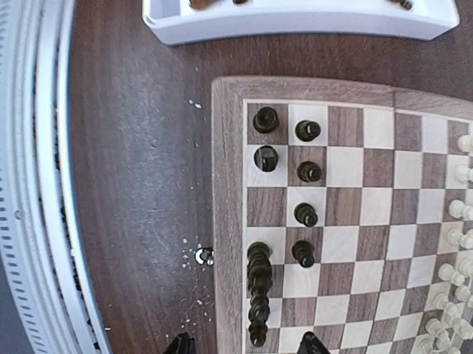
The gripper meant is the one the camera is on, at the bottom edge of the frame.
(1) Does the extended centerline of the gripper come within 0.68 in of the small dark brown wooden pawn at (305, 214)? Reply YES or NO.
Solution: NO
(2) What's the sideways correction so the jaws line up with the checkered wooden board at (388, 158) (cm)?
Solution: right by 11.4
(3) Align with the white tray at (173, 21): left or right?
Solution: left
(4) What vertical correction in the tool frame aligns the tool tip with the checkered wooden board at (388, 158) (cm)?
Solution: up by 3.4
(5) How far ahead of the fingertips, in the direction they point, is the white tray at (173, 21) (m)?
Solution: 0.146
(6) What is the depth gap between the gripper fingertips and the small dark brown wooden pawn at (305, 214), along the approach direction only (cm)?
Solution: 10.2
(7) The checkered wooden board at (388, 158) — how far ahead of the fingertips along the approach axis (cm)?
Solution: 13.3
